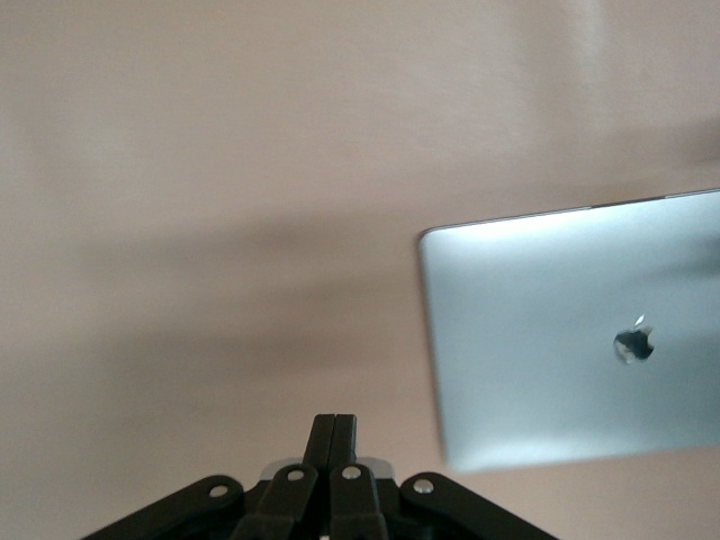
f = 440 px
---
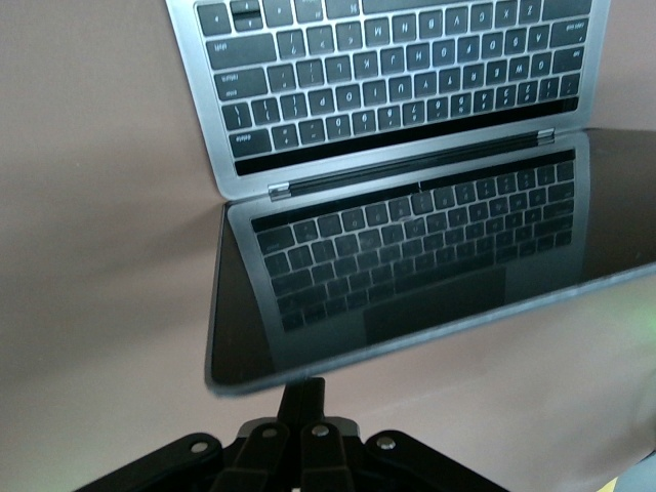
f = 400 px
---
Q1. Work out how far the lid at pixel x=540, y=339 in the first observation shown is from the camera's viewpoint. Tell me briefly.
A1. It's about 34.0 cm away.

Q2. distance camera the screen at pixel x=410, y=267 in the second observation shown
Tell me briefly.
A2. It's about 16.6 cm away.

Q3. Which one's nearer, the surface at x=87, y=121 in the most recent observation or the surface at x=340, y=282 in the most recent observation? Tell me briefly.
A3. The surface at x=340, y=282 in the most recent observation is in front.

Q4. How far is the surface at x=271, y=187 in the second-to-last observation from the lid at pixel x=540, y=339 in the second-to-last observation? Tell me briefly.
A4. approx 23.6 cm

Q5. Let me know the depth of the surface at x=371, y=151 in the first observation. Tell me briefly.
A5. Close to 31.1 cm.

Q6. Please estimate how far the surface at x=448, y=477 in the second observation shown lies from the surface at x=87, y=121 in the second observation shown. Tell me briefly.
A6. roughly 26.7 cm

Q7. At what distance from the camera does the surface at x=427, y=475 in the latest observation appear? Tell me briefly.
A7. About 9.5 cm.

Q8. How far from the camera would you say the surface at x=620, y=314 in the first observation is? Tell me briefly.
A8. That's 33.4 cm.

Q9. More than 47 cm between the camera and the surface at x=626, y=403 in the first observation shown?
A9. No.

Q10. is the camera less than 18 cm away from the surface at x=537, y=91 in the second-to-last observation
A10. No.

